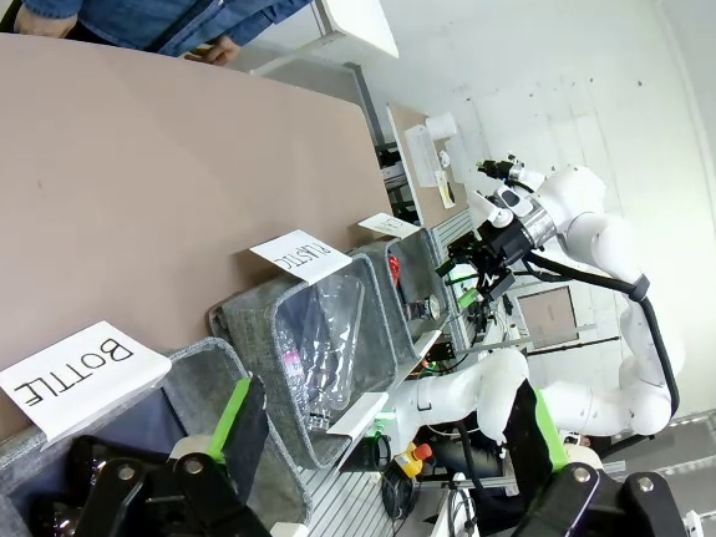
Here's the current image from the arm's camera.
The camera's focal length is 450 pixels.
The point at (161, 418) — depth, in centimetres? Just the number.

42.5

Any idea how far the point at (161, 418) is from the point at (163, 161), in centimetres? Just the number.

29.8

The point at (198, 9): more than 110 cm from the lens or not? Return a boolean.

False

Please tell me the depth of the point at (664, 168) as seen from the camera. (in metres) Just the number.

2.804

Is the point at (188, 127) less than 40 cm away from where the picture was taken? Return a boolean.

False

